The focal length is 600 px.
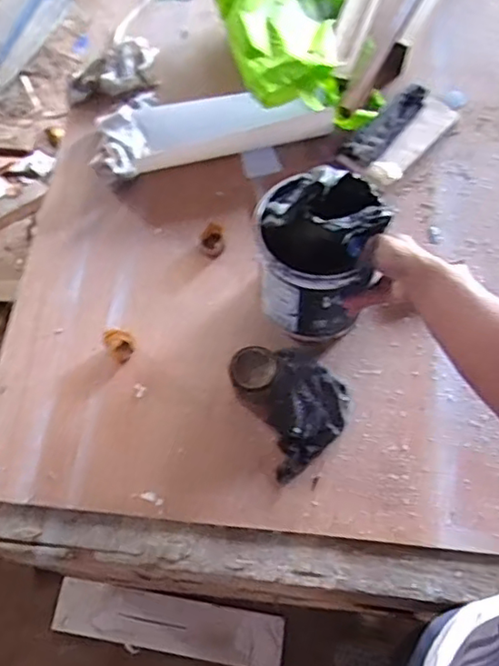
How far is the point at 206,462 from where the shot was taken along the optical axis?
857 millimetres

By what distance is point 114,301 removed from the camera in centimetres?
96.5

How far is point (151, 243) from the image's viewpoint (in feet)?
3.40

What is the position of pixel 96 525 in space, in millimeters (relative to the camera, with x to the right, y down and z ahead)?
(-218, 275, 826)

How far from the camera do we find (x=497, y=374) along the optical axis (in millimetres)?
602

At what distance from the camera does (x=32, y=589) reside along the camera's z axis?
139.6cm

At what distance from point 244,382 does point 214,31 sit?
2.459 ft

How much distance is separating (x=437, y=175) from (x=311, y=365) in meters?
0.44

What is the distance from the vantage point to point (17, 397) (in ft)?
2.98

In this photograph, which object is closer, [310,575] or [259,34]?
[310,575]

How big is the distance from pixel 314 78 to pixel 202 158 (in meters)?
0.24

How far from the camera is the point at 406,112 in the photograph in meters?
1.11

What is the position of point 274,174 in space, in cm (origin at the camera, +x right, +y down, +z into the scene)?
(4.2, -27.2, 106.3)

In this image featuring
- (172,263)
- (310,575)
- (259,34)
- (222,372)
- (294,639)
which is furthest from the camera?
(294,639)

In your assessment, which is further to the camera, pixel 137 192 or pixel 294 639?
pixel 294 639

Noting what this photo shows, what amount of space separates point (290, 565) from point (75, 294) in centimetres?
54.4

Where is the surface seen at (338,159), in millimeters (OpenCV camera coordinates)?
(152, -298, 1067)

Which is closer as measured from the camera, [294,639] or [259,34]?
[259,34]

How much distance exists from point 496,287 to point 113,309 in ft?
2.00

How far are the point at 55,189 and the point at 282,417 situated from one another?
593 millimetres

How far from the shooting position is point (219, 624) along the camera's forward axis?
4.469 feet

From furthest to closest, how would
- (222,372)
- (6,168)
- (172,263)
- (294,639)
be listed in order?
(6,168), (294,639), (172,263), (222,372)

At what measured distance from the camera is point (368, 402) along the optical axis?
89.5 cm
